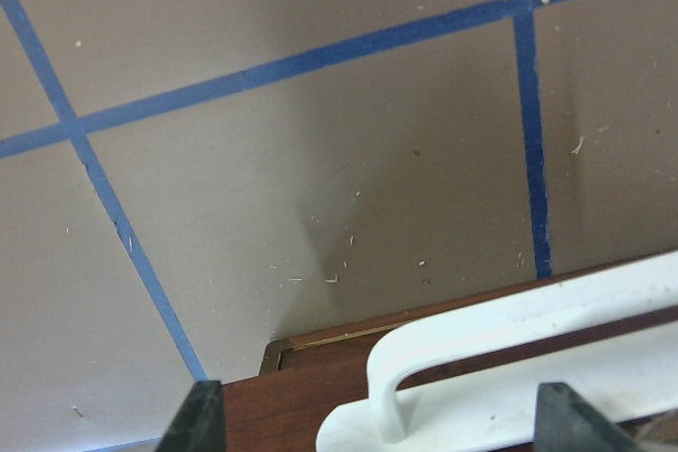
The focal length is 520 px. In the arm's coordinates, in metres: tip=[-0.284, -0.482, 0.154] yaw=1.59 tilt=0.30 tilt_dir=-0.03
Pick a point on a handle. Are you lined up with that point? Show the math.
Handle: pixel (649, 285)
Spot straight below the gripper: (370, 190)
Error right in the image ≈ 0.086 m
Error up in the image ≈ 0.019 m, after correcting for the viewing angle (in raw pixels, the point is below the landing spot)
Image right, in the arm's axes = (cos(yaw), sin(yaw)) = (cos(1.59), sin(1.59)) = (-0.019, 1.000)
Image up, in the arm's axes = (-sin(yaw), cos(yaw)) = (-1.000, -0.019)
Move = error right · image right + error up · image up = 0.086 · (-0.019, 1.000) + 0.019 · (-1.000, -0.019) = (-0.021, 0.086) m
New position = tip + move = (-0.284, -0.482) + (-0.021, 0.086) = (-0.305, -0.396) m
Distance to move = √((-0.021)² + 0.086²) = 0.089 m
Lined up (within 0.02 m)? 0.089 ≥ 0.02, so no
